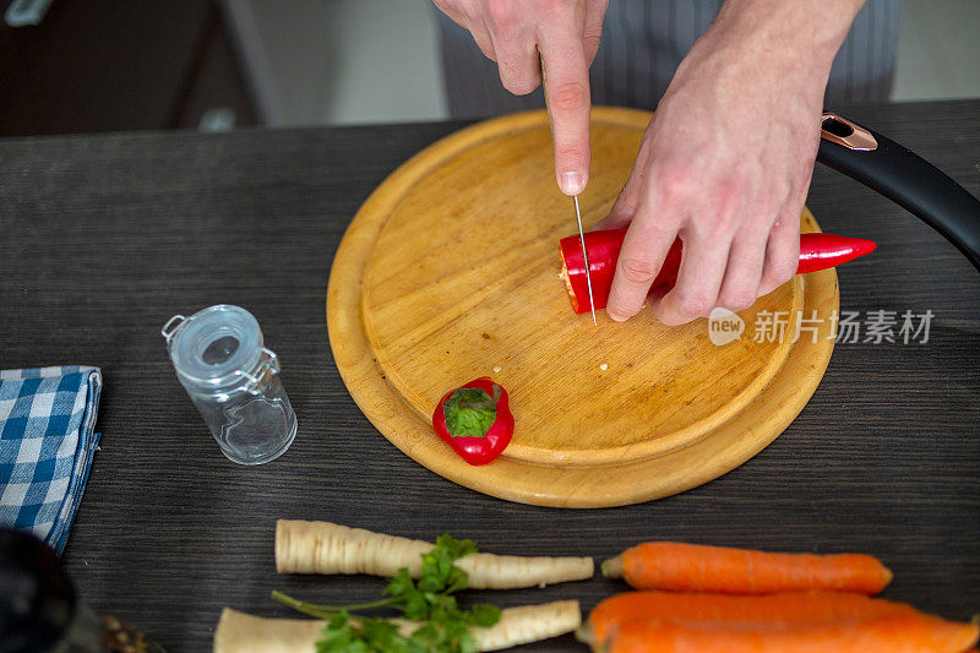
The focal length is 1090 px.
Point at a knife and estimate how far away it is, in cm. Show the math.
Location: (577, 210)
Endpoints: (540, 60), (597, 325)
Size in pixels = √((597 − 540)² + (325 − 60)²) = 271 px
True size ≈ 16.8 cm
Depth = focal length × true size ÷ size in pixels = 1090 × 16.8 ÷ 271 = 67.6 cm
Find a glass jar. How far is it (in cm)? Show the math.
Location: (233, 381)
Endpoints: (195, 314), (275, 458)
Size in pixels = √((275 − 195)² + (458 − 314)²) = 165 px
True size ≈ 9.4 cm
Depth = focal length × true size ÷ size in pixels = 1090 × 9.4 ÷ 165 = 62.1 cm
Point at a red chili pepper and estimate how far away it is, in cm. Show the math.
Location: (668, 273)
Endpoints: (562, 271), (876, 246)
Size in pixels = √((876 − 562)² + (271 − 246)²) = 315 px
True size ≈ 19.5 cm
Depth = focal length × true size ÷ size in pixels = 1090 × 19.5 ÷ 315 = 67.5 cm
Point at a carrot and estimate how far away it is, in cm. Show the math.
Location: (733, 610)
Endpoints: (591, 615), (914, 608)
Size in pixels = √((914 − 591)² + (615 − 608)²) = 323 px
True size ≈ 16.3 cm
Depth = focal length × true size ÷ size in pixels = 1090 × 16.3 ÷ 323 = 55.0 cm
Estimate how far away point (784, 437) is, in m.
0.641
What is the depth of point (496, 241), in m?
0.743
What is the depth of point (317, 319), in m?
0.735
